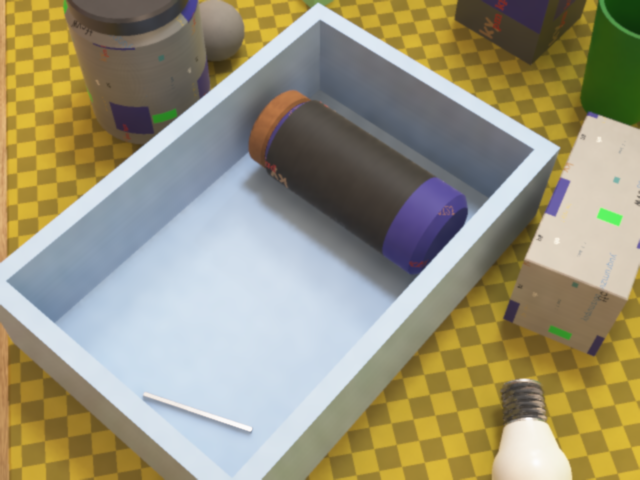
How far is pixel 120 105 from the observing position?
2.080 feet

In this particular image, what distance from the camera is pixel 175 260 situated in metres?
0.617

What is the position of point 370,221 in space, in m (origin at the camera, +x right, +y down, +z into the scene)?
(0.032, -0.012, 0.582)

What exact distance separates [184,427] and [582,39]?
1.438 ft

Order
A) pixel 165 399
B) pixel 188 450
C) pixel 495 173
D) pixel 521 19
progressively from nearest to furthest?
pixel 188 450, pixel 165 399, pixel 495 173, pixel 521 19

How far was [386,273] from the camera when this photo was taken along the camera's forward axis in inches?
24.13

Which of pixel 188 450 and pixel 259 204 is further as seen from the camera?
pixel 259 204

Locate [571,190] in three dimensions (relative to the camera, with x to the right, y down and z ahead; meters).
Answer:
(0.153, -0.030, 0.562)

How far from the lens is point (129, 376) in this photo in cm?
57.2

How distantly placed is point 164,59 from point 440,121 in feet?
0.620

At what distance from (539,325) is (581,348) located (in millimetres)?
30

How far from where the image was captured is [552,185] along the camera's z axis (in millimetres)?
657

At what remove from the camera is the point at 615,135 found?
58.6 cm

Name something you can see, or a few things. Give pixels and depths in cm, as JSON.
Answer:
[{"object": "ball", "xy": [221, 29], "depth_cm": 68.5}]

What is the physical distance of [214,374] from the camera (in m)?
0.573

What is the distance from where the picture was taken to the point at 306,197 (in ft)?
2.009

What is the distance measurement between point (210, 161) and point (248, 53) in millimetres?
133

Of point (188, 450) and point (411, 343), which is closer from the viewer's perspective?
point (188, 450)
